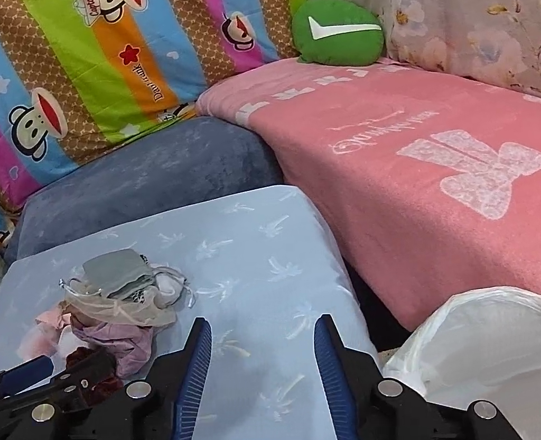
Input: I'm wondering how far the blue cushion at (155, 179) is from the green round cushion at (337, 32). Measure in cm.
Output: 85.4 cm
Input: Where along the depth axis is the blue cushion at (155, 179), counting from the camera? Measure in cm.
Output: 76.0 cm
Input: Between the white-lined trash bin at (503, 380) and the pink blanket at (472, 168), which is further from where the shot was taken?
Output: the pink blanket
